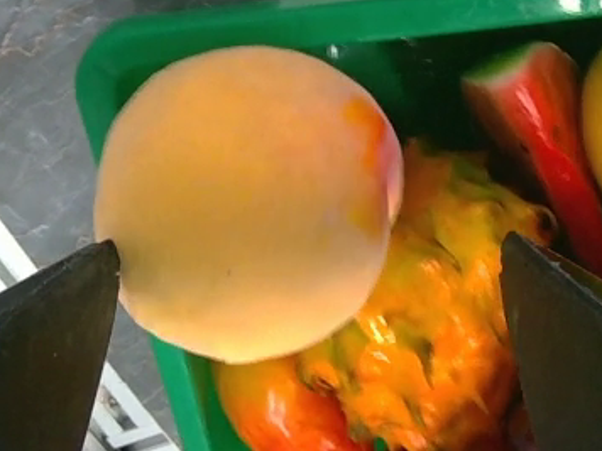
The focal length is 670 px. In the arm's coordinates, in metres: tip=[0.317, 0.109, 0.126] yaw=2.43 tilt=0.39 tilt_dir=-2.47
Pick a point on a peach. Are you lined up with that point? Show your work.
Peach: at (251, 179)
Spot straight below the gripper: (308, 252)
Error right in the image ~ -0.012 m
Error up in the image ~ 0.020 m
Image right, in the arm's axes = (cos(yaw), sin(yaw)) = (cos(2.43), sin(2.43)) = (-0.757, 0.653)
Image up, in the arm's axes = (-sin(yaw), cos(yaw)) = (-0.653, -0.757)
Move = error right * image right + error up * image up = -0.012 * (-0.757, 0.653) + 0.020 * (-0.653, -0.757) = (-0.004, -0.023) m
Goal = tip + move = (0.317, 0.109) + (-0.004, -0.023) = (0.313, 0.086) m
Distance to move = sqrt((-0.004)**2 + (-0.023)**2) = 0.023 m
Lined up (within 0.02 m)? 0.023 >= 0.02, so no
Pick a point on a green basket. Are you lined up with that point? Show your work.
Green basket: at (432, 27)
Spot straight below the gripper: (308, 252)
Error right in the image ~ 0.037 m
Error up in the image ~ 0.035 m
Image right, in the arm's axes = (cos(yaw), sin(yaw)) = (cos(2.43), sin(2.43)) = (-0.757, 0.653)
Image up, in the arm's axes = (-sin(yaw), cos(yaw)) = (-0.653, -0.757)
Move = error right * image right + error up * image up = 0.037 * (-0.757, 0.653) + 0.035 * (-0.653, -0.757) = (-0.051, -0.002) m
Goal = tip + move = (0.317, 0.109) + (-0.051, -0.002) = (0.266, 0.107) m
Distance to move = sqrt((-0.051)**2 + (-0.002)**2) = 0.051 m
Lined up (within 0.02 m)? 0.051 >= 0.02, so no
